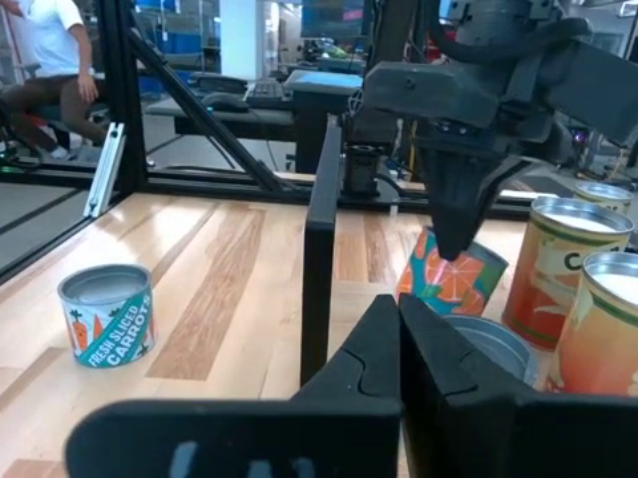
**How far off is the point at (263, 133) from whoever took this picture? Give it in meters.**
1.104 meters

**the depth at the point at (593, 359)? Give it in meters.**
0.214 meters

**Range to the point at (626, 98)? Give it in meters.**
0.201 meters

**Which is farther out, the point at (242, 282) or the point at (281, 244)?**
the point at (281, 244)

**Distance from the point at (626, 98) to the point at (493, 375)? Give it in meters.**
0.208 meters

**Is it the case that the point at (497, 126) lies farther from the camera than the point at (493, 375)?**
yes

**Now find how far the point at (593, 359) is from the point at (497, 126). Give it in meters.**
0.134 meters

